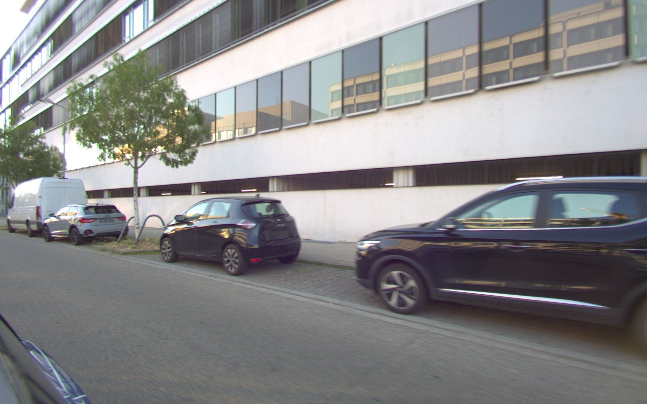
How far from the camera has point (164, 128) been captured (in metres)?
10.5

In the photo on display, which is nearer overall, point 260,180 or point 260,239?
point 260,239

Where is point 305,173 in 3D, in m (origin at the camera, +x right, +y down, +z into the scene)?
(-0.45, -0.94, 11.96)

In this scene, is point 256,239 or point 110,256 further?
point 110,256

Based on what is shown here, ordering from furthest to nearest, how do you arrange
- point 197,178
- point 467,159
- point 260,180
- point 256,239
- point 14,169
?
point 14,169, point 197,178, point 260,180, point 467,159, point 256,239

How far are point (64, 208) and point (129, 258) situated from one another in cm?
601

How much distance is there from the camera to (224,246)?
6890mm

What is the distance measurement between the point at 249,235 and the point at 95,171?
904 inches

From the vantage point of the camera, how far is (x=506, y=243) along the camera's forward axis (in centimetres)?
353

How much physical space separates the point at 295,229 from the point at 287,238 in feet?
1.05

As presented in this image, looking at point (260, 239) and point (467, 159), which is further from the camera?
point (467, 159)

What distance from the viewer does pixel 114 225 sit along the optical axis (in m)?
12.4

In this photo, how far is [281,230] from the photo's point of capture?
685cm

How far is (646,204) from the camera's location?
3.03 meters

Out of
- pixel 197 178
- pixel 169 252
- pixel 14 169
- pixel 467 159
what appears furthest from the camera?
pixel 14 169

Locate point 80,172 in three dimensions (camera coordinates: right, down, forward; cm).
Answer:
(-1828, -212, 2586)

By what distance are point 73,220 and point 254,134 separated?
7107mm

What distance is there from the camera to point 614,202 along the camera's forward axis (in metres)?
4.03

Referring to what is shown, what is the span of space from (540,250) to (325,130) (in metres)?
8.80

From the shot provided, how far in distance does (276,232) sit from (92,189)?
23.5 metres

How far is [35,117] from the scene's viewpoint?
33.5m

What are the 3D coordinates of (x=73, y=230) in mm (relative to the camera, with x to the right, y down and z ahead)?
(-8719, 1015, 11968)

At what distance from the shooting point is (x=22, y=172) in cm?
1981
